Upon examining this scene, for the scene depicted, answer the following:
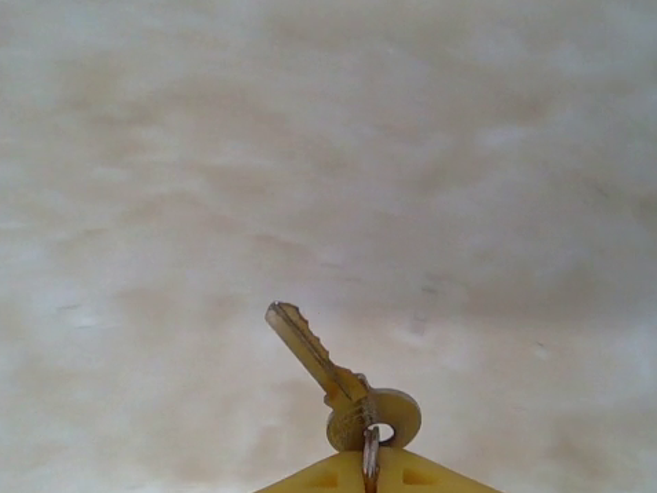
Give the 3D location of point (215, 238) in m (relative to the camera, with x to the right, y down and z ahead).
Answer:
(-0.037, -0.002, 0.184)

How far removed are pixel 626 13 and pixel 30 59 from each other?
0.200m

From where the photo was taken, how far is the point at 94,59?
0.192 meters

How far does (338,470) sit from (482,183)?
119 mm

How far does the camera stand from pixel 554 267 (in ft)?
0.561

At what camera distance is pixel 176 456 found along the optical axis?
18.2cm

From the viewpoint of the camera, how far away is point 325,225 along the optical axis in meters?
0.180

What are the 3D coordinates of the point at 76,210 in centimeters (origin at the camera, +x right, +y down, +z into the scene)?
(-8.6, -1.2, 19.0)

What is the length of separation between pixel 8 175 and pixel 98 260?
4.4 cm

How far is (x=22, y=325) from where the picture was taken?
0.625 feet

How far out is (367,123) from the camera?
180 millimetres

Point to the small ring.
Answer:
(371, 452)

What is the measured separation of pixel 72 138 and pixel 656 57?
196mm

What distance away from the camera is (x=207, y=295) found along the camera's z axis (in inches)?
7.23

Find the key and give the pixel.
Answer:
(335, 378)

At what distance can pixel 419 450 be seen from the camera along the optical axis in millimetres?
173
